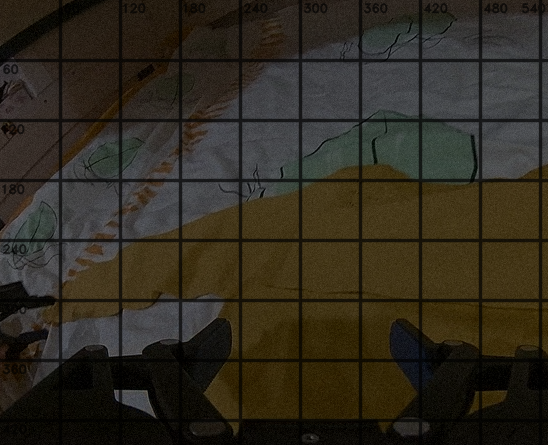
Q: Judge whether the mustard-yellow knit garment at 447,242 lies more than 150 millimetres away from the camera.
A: yes
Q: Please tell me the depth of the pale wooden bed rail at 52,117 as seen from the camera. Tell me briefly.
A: Looks like 838 millimetres.
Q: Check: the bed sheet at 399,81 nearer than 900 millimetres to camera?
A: yes
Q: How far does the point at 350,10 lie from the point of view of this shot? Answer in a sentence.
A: It's about 774 millimetres away.
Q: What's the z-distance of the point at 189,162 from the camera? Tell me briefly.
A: 558 millimetres or so.
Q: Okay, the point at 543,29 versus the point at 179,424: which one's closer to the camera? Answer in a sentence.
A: The point at 179,424 is closer to the camera.
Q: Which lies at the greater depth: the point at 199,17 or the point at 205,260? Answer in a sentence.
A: The point at 199,17 is the more distant one.
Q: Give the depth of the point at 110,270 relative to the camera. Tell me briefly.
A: 418 millimetres.
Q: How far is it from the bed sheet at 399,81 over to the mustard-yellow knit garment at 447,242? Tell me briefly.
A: Straight line: 319 millimetres.
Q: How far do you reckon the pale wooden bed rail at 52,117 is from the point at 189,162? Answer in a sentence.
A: It's about 626 millimetres.
